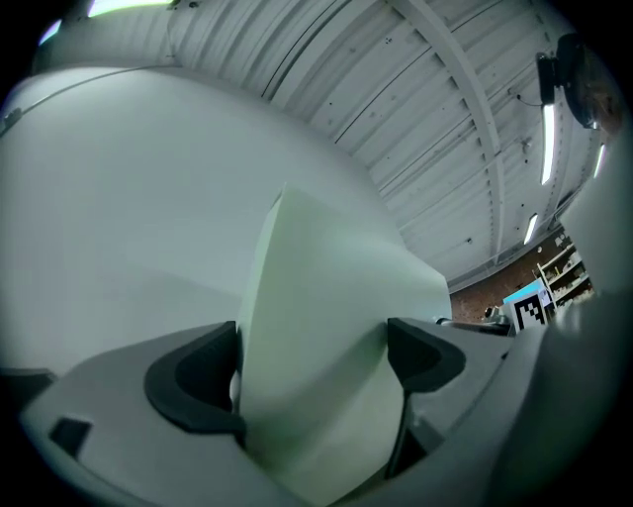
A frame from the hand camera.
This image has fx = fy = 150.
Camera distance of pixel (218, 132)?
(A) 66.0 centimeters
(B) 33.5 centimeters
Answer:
B
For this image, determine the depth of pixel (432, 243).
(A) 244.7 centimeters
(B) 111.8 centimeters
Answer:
A
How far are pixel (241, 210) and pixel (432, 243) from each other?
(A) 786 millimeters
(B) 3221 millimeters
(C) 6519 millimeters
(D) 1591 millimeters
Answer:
B
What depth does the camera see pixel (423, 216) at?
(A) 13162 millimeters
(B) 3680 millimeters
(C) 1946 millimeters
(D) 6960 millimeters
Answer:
C
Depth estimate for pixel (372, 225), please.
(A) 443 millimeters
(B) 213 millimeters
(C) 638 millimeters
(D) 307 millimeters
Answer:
C
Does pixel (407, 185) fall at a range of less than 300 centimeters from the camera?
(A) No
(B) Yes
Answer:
B
